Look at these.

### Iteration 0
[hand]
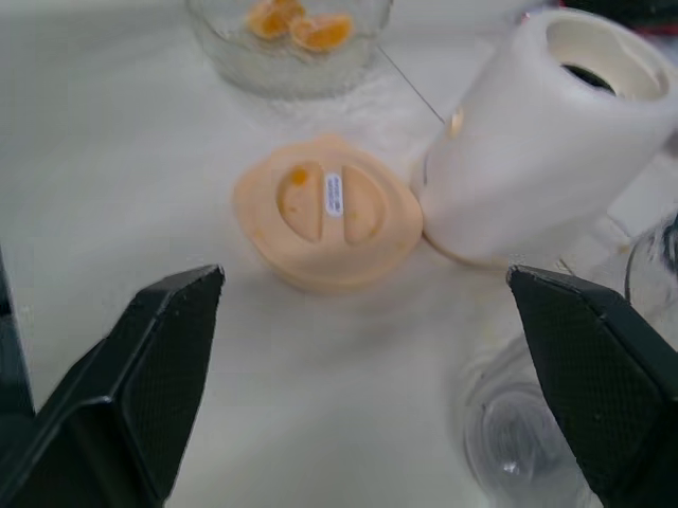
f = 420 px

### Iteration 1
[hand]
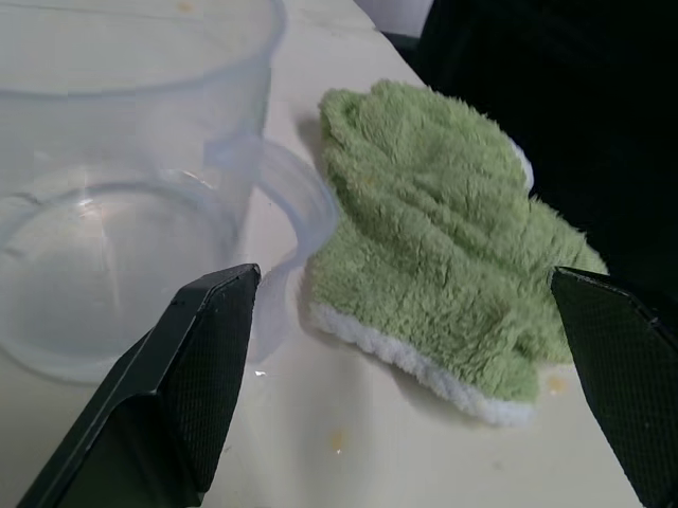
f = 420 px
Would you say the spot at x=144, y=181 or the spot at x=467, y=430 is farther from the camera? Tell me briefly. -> the spot at x=144, y=181
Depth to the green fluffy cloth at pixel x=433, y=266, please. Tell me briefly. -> Around 163 mm.
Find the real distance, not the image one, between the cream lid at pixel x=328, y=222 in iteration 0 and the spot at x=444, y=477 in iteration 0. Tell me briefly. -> Estimated: 173 mm.
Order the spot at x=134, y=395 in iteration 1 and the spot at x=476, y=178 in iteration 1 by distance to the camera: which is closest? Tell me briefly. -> the spot at x=134, y=395 in iteration 1
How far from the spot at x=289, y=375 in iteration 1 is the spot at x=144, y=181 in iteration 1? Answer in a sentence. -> That's roughly 113 mm.
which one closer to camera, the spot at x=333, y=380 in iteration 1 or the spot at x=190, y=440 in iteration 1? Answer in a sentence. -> It looks like the spot at x=190, y=440 in iteration 1 is nearer.
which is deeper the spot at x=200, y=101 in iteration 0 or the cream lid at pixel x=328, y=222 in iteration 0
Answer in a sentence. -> The spot at x=200, y=101 in iteration 0 is the farther one.
